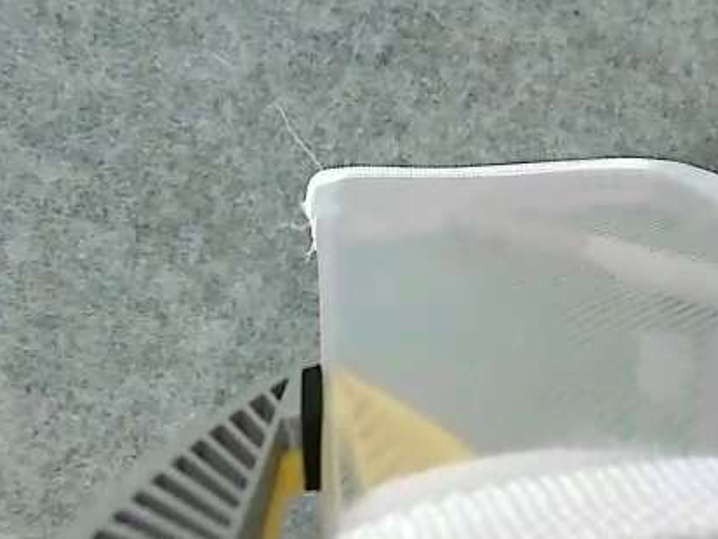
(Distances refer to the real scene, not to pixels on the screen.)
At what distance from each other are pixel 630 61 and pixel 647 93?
0.012 metres

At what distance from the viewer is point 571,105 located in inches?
10.59

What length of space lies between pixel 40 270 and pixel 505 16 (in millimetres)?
177

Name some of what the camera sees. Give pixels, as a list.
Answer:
- pouch (598, 310)

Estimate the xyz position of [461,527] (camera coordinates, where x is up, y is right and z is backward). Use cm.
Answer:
(-2.8, 1.1, -8.8)

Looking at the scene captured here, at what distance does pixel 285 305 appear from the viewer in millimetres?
269

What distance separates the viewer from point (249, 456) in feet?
0.359

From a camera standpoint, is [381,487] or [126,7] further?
[126,7]

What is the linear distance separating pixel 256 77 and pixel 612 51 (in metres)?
0.120

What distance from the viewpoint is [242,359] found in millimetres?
270

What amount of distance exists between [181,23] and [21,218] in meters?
0.083

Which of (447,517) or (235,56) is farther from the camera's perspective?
(235,56)

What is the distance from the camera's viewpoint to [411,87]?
0.266 m

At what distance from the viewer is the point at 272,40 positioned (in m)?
0.262

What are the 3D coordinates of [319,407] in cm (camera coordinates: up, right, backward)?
(-2.2, -0.6, -12.8)

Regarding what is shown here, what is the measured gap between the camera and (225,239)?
0.266 metres

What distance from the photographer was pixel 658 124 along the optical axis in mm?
271

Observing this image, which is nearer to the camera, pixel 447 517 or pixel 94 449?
pixel 447 517
